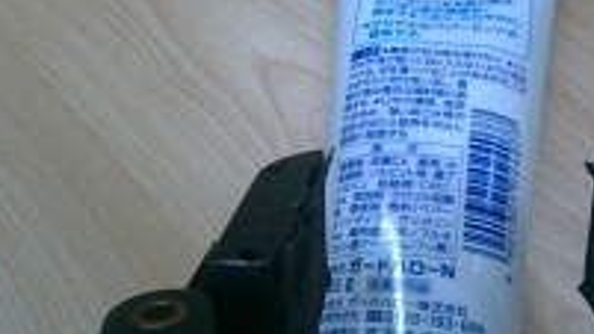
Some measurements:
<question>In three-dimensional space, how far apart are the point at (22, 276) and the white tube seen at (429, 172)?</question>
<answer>Just about 0.107 metres.</answer>
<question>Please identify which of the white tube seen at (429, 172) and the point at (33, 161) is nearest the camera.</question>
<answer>The white tube seen at (429, 172) is closer.</answer>
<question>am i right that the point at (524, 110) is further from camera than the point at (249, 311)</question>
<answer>Yes</answer>
